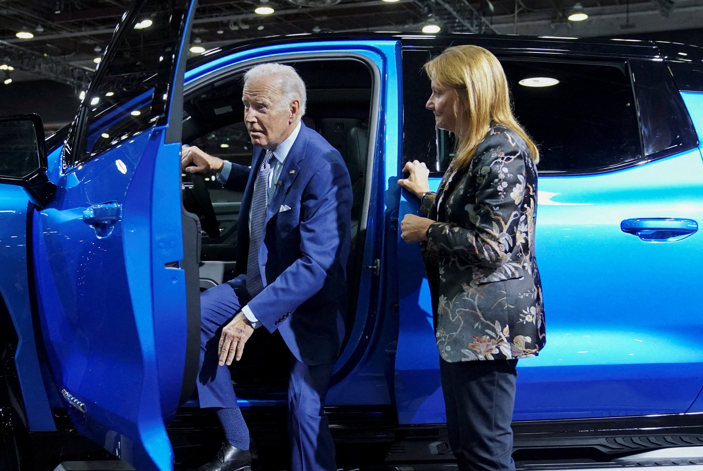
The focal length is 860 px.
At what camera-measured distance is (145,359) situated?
184cm

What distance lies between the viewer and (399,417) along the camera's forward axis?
239 cm

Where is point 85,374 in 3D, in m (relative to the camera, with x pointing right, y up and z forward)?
(-0.65, -0.34, 2.05)

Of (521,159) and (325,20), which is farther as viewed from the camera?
(325,20)

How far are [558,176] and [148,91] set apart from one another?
1179mm

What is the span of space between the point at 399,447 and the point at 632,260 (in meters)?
0.83

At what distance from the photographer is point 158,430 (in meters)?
1.87

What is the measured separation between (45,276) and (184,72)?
651 millimetres

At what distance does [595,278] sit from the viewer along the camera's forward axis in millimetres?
2400

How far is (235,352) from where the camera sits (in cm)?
221

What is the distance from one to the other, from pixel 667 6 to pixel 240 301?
411 inches

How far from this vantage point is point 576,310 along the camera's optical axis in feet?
7.88

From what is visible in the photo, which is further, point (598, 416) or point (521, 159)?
point (598, 416)

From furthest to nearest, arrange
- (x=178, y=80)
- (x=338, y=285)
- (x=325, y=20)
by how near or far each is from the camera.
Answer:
1. (x=325, y=20)
2. (x=338, y=285)
3. (x=178, y=80)

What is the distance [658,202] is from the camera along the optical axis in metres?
2.48

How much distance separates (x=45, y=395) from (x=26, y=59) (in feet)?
42.4

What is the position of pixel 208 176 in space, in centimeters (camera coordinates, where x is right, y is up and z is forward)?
(-52, 21, 306)

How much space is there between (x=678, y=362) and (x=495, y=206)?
0.86 metres

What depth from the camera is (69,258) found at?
205 centimetres

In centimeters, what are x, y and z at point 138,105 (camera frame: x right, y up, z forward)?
(-51, 31, 202)

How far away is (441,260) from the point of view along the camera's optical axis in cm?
215

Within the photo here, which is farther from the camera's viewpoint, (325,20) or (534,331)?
(325,20)

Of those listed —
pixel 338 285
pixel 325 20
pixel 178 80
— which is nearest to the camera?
pixel 178 80
